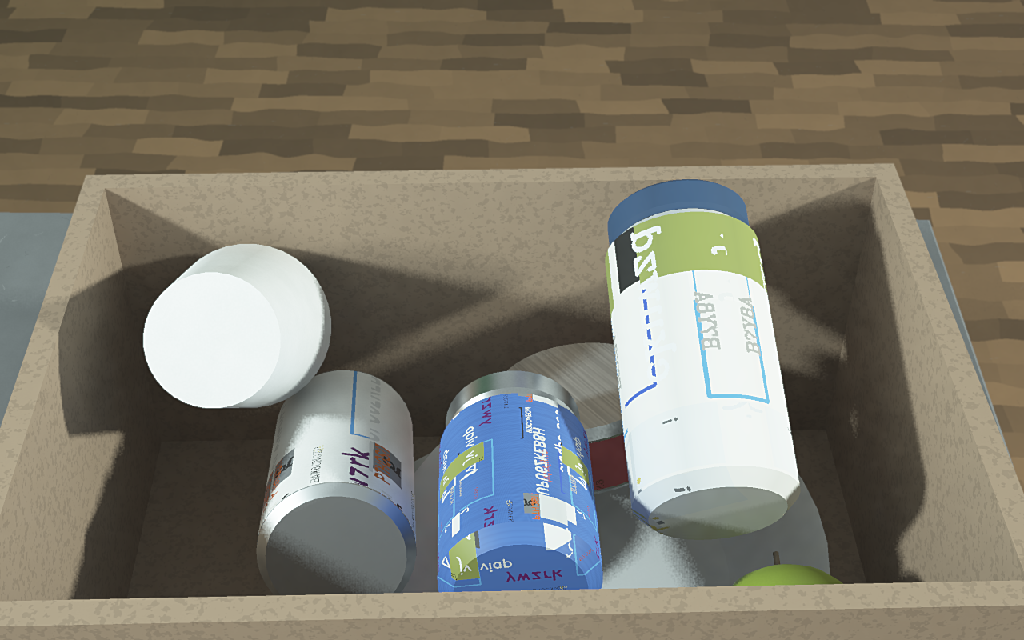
Find which of the can at pixel column 340, row 490 and pixel column 588, row 296 lies farther from the camera.

pixel column 588, row 296

Is pixel column 458, row 59 further back in the scene than the jar at pixel column 697, row 364?

yes

Where along the depth axis is the cup at pixel column 238, row 329, counting from the camera? Answer in centimeters. Just the number.

58.0

So how far away from us is pixel column 238, row 538 in this picture? Answer in centimeters. Just the number.

72.8

dist the can at pixel column 340, row 490 to the jar at pixel column 697, row 364? Answer in centimeters. Just the number.

15.3

What distance is pixel column 454, row 96 from the camera at? Answer in centimeters. Just the number.

273.3

What's the camera depth reading for pixel column 756, row 587? Answer in centimeters. Just the number.

49.4

